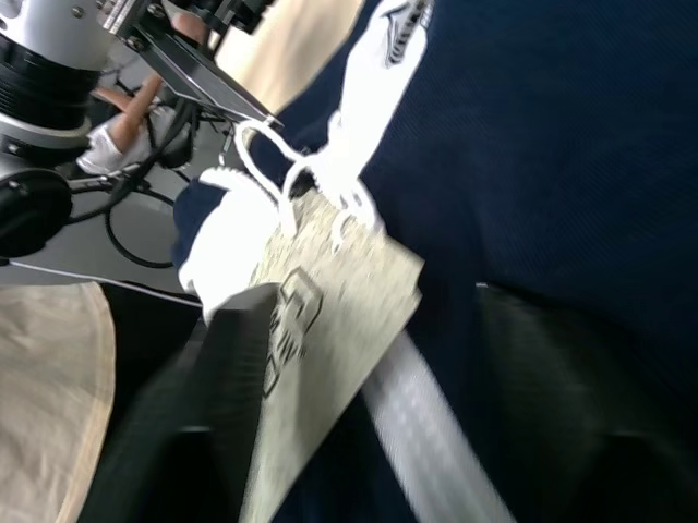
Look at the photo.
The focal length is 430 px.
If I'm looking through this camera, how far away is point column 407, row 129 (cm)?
11.0 cm
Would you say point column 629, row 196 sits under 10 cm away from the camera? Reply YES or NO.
YES
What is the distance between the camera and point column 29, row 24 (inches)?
7.4 in
